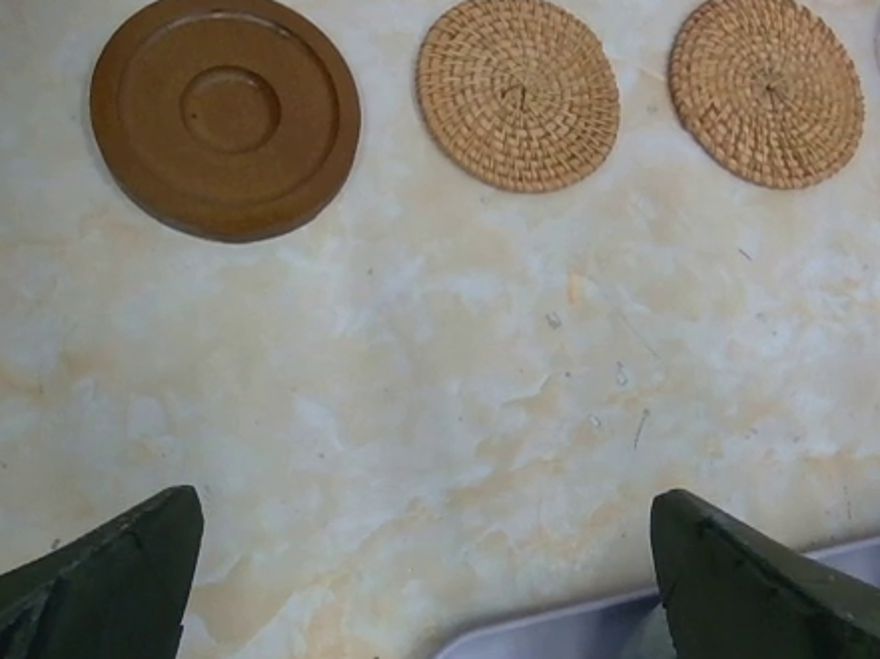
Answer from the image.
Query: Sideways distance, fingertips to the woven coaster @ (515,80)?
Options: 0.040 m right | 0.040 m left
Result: 0.040 m right
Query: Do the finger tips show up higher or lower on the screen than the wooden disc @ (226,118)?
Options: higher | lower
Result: lower
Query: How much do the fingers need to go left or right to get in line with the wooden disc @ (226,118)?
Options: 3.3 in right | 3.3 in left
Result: 3.3 in left
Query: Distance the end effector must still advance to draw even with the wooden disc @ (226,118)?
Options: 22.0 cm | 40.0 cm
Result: 22.0 cm
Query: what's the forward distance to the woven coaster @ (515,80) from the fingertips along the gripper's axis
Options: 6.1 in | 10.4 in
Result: 10.4 in
